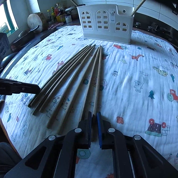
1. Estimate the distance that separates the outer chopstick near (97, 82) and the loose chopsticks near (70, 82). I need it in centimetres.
roughly 5.4 centimetres
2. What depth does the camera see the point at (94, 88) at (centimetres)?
roughly 15.4 centimetres
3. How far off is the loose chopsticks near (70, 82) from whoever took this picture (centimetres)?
roughly 16.6 centimetres
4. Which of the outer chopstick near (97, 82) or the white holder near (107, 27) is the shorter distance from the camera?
the outer chopstick
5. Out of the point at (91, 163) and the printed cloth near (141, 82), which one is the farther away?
the printed cloth near (141, 82)
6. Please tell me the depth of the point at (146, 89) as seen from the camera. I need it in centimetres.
roughly 13.7 centimetres
